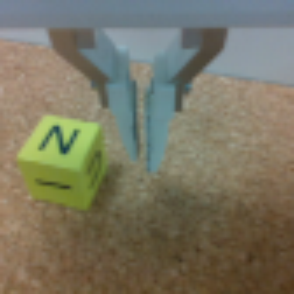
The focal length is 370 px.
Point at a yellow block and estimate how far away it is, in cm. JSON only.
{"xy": [64, 162], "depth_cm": 18.5}
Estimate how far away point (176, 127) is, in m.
0.250
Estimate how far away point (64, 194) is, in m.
0.198
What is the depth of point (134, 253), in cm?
18.7
